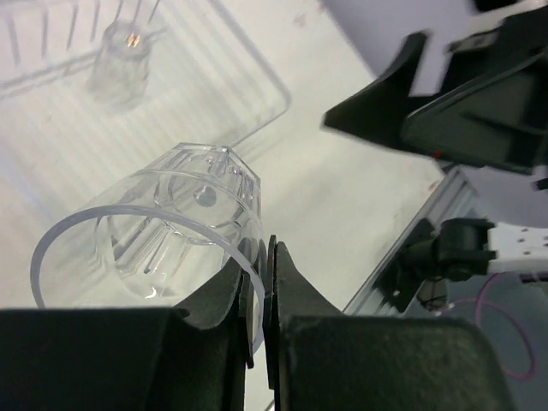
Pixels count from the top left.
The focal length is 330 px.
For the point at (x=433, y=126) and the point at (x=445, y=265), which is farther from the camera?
point at (x=445, y=265)
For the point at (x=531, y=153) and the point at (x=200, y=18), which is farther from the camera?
point at (x=200, y=18)
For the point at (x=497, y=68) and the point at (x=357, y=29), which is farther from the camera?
point at (x=357, y=29)
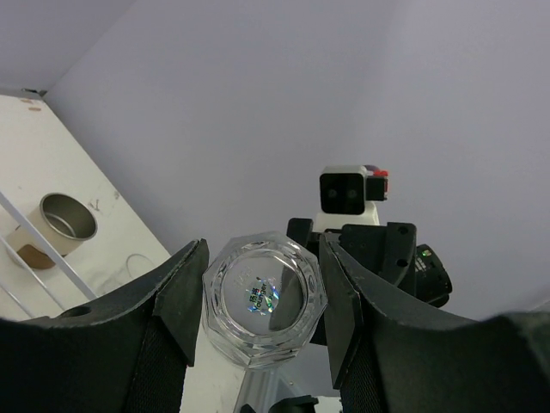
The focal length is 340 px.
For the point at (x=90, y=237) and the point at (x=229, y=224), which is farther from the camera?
point at (x=229, y=224)
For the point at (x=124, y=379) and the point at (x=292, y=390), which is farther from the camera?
point at (x=292, y=390)
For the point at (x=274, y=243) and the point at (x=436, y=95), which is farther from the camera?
point at (x=436, y=95)
